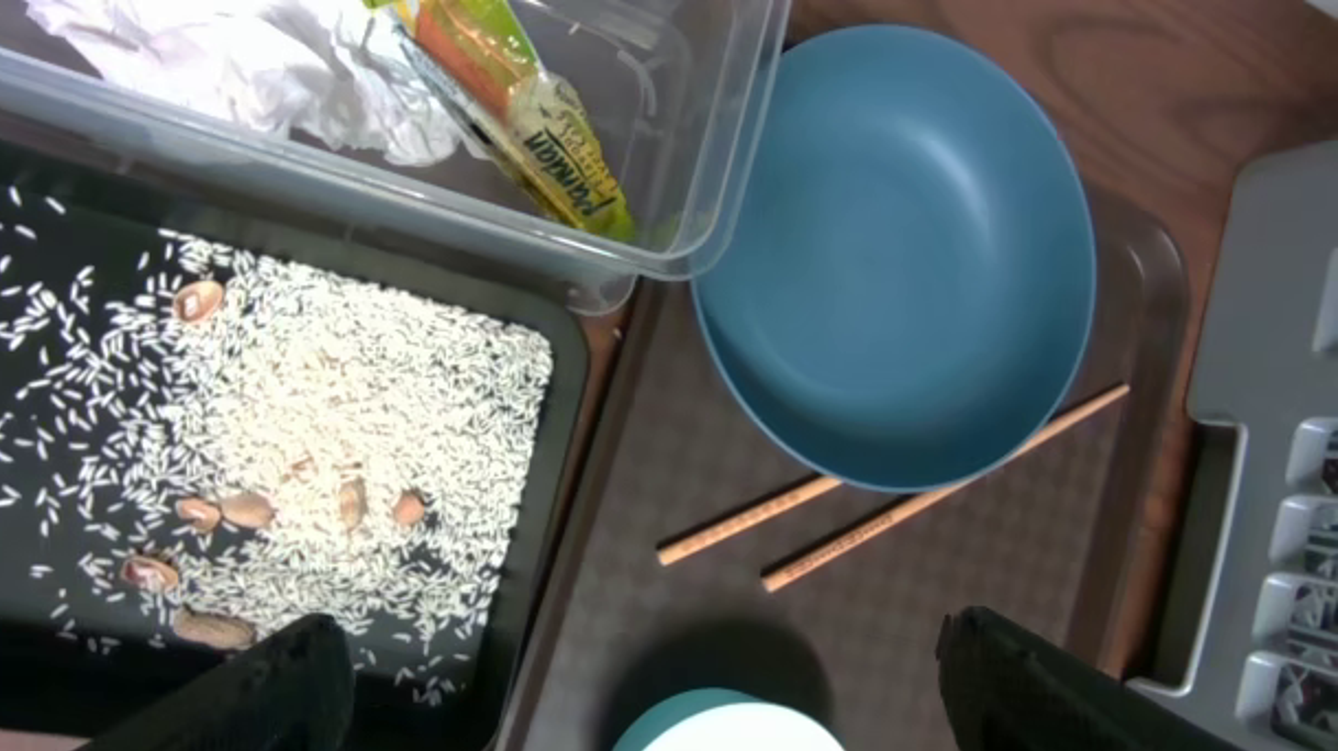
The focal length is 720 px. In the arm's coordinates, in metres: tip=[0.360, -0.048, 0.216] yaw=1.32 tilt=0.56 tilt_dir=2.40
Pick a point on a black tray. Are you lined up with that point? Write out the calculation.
Black tray: at (23, 681)
Spot straight below the gripper: (493, 487)
Offset right in the image ~ -0.168 m
Offset up in the image ~ -0.068 m
Image right, in the arm's axes = (cos(yaw), sin(yaw)) = (cos(1.32), sin(1.32)) = (0.248, 0.969)
Image up, in the arm's axes = (-sin(yaw), cos(yaw)) = (-0.969, 0.248)
Move = offset right * image right + offset up * image up = -0.168 * (0.248, 0.969) + (-0.068) * (-0.969, 0.248) = (0.024, -0.180) m
Goal = tip + move = (0.360, -0.048) + (0.024, -0.180) = (0.384, -0.228) m
Length of the move = sqrt(0.024**2 + (-0.180)**2) = 0.182 m
Lined up (within 0.02 m)? 0.182 >= 0.02, so no
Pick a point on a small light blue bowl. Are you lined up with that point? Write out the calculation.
Small light blue bowl: at (895, 293)
Spot straight below the gripper: (493, 487)
Offset right in the image ~ 0.196 m
Offset up in the image ~ 0.095 m
Image right, in the arm's axes = (cos(yaw), sin(yaw)) = (cos(1.32), sin(1.32)) = (0.248, 0.969)
Image up, in the arm's axes = (-sin(yaw), cos(yaw)) = (-0.969, 0.248)
Move = offset right * image right + offset up * image up = 0.196 * (0.248, 0.969) + 0.095 * (-0.969, 0.248) = (-0.043, 0.213) m
Goal = tip + move = (0.360, -0.048) + (-0.043, 0.213) = (0.317, 0.165) m
Length of the move = sqrt((-0.043)**2 + 0.213**2) = 0.217 m
Lined up (within 0.02 m)? 0.217 >= 0.02, so no
